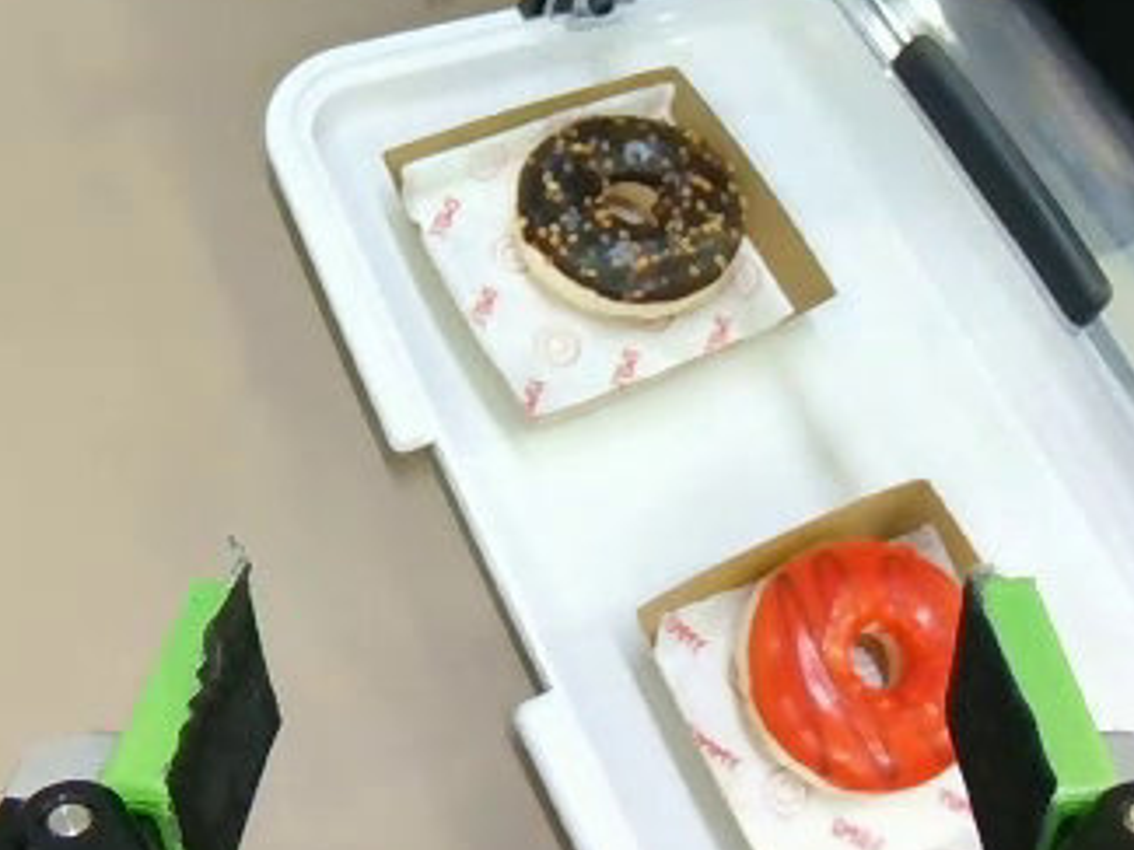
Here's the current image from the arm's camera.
> What does the chocolate donut at pixel column 631, row 208 measure across? (in centimetres) Reply in plain English.
Width-wise, the chocolate donut at pixel column 631, row 208 comes in at 9.0 centimetres.
> Who's closer to the camera, the chocolate donut at pixel column 631, row 208 or the red-glazed donut at pixel column 848, row 603? Reply in plain English.
When the chocolate donut at pixel column 631, row 208 and the red-glazed donut at pixel column 848, row 603 are compared by distance to the camera, the closer is the red-glazed donut.
> What's the length of the vector from the chocolate donut at pixel column 631, row 208 to the red-glazed donut at pixel column 848, row 603? (in centimetres) Reply in plain English.
Taking depth into account, the chocolate donut at pixel column 631, row 208 and the red-glazed donut at pixel column 848, row 603 are 17.9 centimetres apart.
